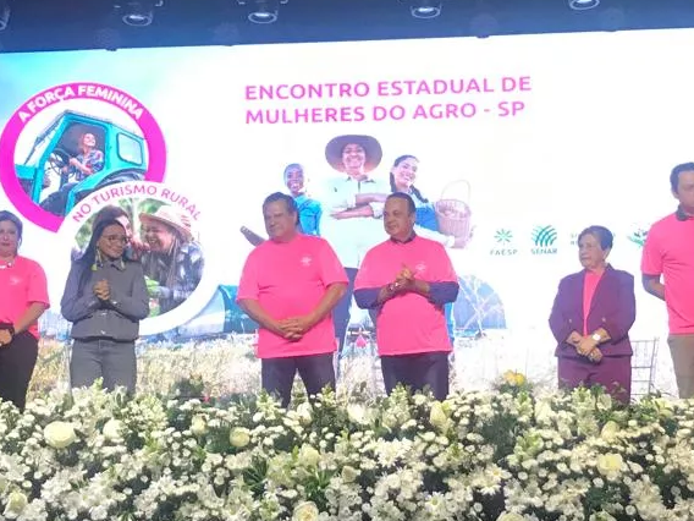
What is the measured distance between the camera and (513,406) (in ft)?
6.53

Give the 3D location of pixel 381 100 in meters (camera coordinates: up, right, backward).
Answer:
(0.75, 0.17, -5.21)

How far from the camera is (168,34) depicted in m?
5.33

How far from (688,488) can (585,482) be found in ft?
0.57

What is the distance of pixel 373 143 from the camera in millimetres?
5181

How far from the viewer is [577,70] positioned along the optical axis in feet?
17.0

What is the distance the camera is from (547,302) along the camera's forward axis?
16.7 ft

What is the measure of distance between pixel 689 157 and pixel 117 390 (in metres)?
3.68

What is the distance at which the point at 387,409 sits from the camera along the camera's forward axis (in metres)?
2.04

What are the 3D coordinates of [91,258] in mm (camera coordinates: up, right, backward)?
(5, -1137, -4866)

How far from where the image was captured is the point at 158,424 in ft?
6.49

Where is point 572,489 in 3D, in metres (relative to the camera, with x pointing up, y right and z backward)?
(-0.38, 0.37, -1.78)

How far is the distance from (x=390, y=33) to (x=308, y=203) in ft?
2.95

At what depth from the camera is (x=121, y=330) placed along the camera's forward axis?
4585 mm

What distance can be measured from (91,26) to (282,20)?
935 millimetres

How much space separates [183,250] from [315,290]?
1.12m

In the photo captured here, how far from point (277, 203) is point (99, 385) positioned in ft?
7.55

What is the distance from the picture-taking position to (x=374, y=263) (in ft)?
14.8
